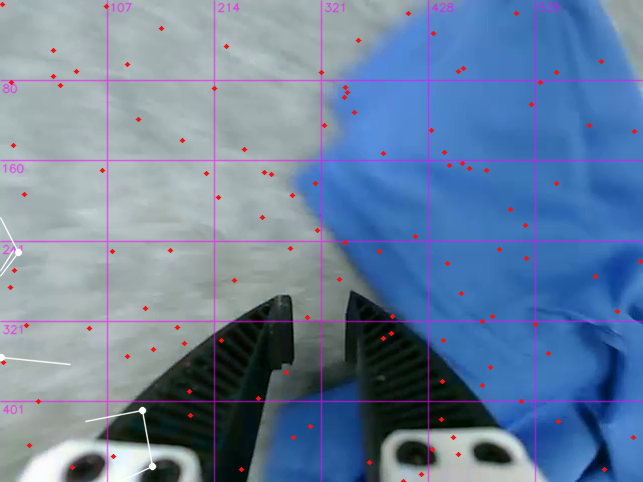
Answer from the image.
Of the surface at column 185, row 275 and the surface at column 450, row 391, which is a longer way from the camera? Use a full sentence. Of the surface at column 185, row 275 and the surface at column 450, row 391, the more remote from the camera is the surface at column 185, row 275.
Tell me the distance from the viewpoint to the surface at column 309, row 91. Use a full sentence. From the lens, the surface at column 309, row 91 is about 182 mm away.
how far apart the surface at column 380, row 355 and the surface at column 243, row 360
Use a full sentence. In the real scene, the surface at column 380, row 355 and the surface at column 243, row 360 are separated by 31 mm, point to point.
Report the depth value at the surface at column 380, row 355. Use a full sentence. The camera sees the surface at column 380, row 355 at a depth of 100 mm.
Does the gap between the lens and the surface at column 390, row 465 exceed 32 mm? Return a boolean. True
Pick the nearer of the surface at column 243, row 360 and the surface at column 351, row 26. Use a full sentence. In this photo, of the surface at column 243, row 360 and the surface at column 351, row 26, the one closer to the camera is the surface at column 243, row 360.
